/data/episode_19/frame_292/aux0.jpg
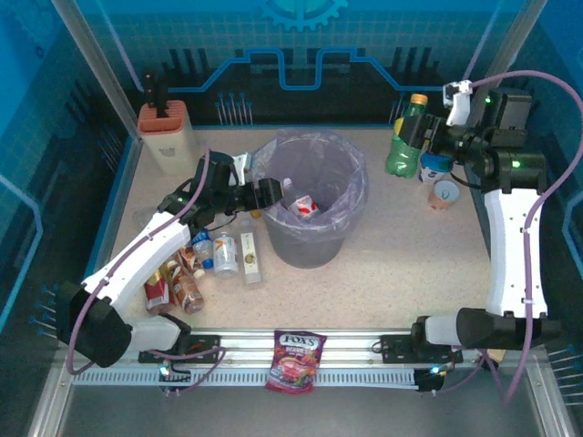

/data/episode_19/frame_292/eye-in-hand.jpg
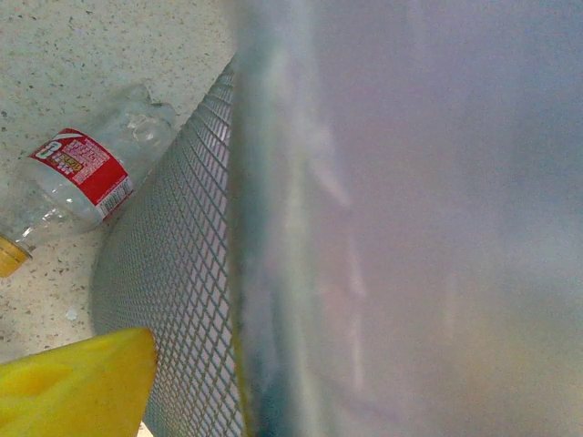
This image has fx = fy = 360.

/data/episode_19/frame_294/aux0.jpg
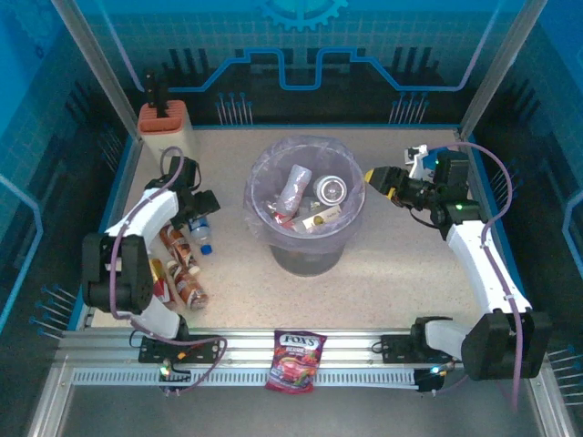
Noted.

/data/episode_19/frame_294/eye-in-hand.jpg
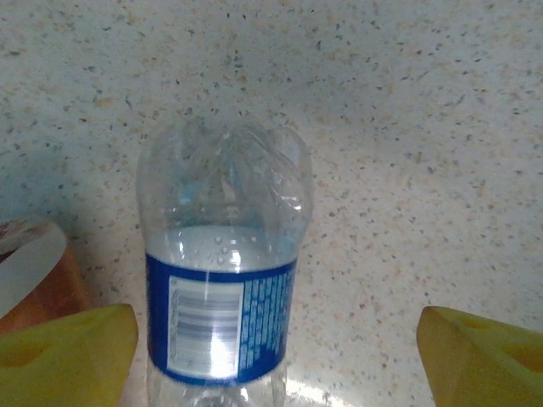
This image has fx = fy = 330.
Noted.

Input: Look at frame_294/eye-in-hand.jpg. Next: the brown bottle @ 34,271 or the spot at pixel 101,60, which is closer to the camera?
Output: The brown bottle @ 34,271 sits closer.
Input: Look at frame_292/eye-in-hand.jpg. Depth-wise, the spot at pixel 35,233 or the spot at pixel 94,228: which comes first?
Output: The spot at pixel 35,233, it seems.
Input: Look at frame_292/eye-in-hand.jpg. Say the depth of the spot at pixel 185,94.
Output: The depth is 13.6 inches.
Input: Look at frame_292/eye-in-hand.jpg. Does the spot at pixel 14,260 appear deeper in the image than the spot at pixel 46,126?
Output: No.
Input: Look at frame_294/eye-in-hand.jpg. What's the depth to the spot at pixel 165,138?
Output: The spot at pixel 165,138 sits about 5.9 inches away.
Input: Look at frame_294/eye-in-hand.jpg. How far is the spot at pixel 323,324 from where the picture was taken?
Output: Roughly 6.7 inches.
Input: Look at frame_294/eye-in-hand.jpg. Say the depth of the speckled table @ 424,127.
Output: Depth: 6.5 inches.
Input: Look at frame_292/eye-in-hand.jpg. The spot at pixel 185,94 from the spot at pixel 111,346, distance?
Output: They're about 12.4 inches apart.
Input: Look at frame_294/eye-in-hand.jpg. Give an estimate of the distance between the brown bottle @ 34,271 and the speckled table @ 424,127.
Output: Roughly 6.9 inches in a straight line.
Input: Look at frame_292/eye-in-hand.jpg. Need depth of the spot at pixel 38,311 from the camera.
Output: I'd estimate 9.5 inches.
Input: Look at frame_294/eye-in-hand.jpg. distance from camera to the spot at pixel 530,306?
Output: 7.3 inches from the camera.
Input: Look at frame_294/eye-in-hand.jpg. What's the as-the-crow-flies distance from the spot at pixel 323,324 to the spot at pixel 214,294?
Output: approx 3.5 inches
